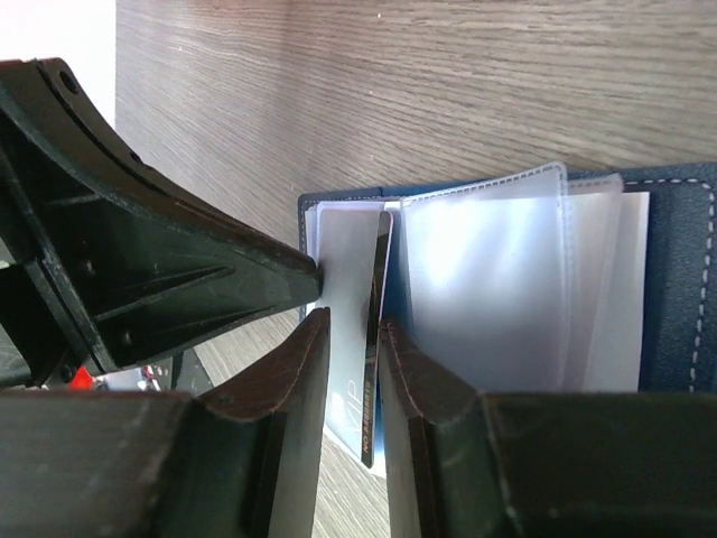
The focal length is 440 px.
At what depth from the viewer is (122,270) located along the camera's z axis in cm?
15.0

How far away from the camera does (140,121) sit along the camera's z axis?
44.4 centimetres

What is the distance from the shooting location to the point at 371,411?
0.477 feet

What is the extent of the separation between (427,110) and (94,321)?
0.127 metres

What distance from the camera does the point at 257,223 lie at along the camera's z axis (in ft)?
0.798

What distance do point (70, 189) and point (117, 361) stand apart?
5.9cm

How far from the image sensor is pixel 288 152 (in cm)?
21.1

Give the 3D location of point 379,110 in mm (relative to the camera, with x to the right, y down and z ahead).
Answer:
(7, -57, 157)

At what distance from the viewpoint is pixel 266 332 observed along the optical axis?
0.244 m

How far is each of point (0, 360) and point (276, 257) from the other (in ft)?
0.291

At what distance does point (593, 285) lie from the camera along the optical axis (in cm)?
9.3

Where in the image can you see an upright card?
(372, 325)

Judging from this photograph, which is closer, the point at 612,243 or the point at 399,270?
the point at 612,243

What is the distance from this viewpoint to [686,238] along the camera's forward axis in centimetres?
8.6

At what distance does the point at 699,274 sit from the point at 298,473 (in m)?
0.085

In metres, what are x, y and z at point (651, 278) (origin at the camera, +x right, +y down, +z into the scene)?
(0.059, 0.002, 0.089)

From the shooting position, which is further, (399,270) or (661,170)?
(399,270)

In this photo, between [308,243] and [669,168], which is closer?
[669,168]
